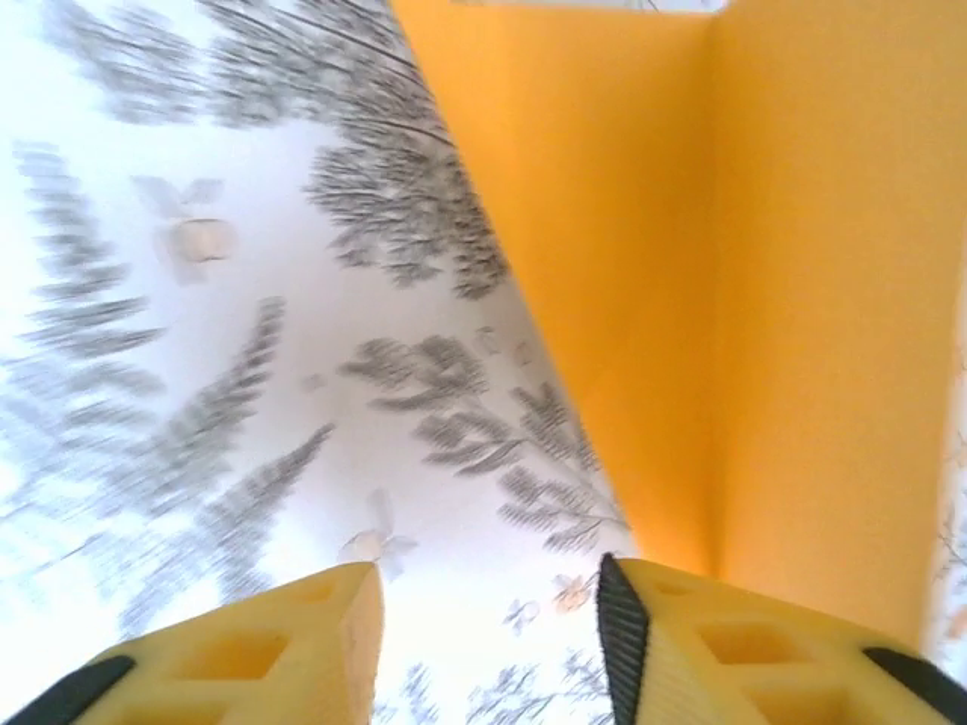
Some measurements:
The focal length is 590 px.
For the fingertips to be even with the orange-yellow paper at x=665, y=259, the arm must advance 2.6 in.
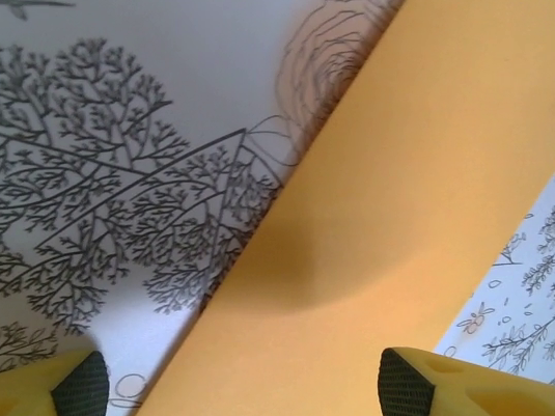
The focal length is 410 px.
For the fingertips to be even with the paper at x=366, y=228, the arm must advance 1.2 in.
